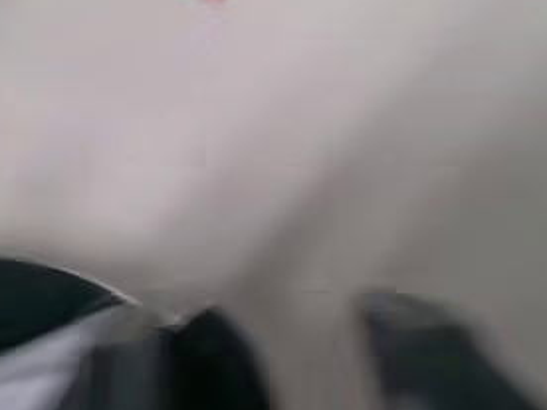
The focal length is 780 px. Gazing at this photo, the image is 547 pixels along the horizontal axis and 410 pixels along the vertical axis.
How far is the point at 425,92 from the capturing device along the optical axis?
0.168 meters

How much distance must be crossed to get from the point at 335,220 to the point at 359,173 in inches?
0.46

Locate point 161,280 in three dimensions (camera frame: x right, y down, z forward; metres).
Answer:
(-0.023, 0.016, 0.159)

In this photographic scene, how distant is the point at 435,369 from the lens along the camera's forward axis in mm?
80

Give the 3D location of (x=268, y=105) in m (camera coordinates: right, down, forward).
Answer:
(-0.001, -0.022, 0.174)

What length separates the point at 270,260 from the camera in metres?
0.156

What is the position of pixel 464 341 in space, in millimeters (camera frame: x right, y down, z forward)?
(21, 15, 85)

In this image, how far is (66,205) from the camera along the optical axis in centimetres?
17.3

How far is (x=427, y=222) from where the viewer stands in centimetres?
15.3

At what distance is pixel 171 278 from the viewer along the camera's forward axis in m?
0.158

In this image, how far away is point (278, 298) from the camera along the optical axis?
15.2 centimetres

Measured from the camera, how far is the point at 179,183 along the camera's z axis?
0.555 feet

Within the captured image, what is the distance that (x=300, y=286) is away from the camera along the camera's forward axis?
15.2cm
